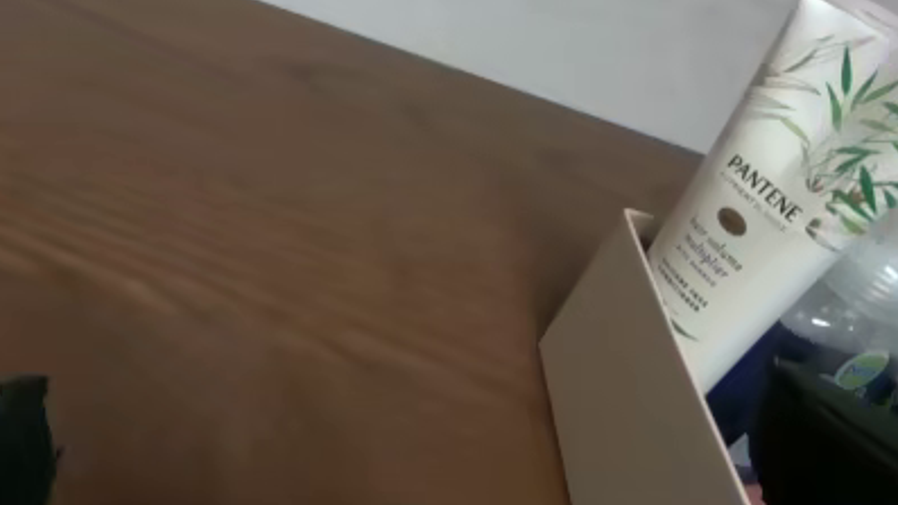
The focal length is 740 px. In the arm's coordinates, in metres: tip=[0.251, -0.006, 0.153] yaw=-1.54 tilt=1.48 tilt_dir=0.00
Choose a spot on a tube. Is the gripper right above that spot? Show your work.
Tube: at (790, 180)
Where the gripper would land: below the picture
Error right in the picture ≈ 0.153 m
Error up in the picture ≈ 0.147 m
Picture right, in the arm's axes = (cos(yaw), sin(yaw)) = (cos(-1.54), sin(-1.54)) = (0.031, -1.000)
Picture up, in the arm's axes = (-sin(yaw), cos(yaw)) = (1.000, 0.031)
Move = error right * picture right + error up * picture up = 0.153 * (0.031, -1.000) + 0.147 * (1.000, 0.031) = (0.152, -0.148) m
New position = tip + move = (0.251, -0.006) + (0.152, -0.148) = (0.403, -0.154) m
Distance to move = sqrt(0.152^2 + (-0.148)^2) = 0.212 m
Lined up (within 0.02 m)? 0.212 >= 0.02, so no
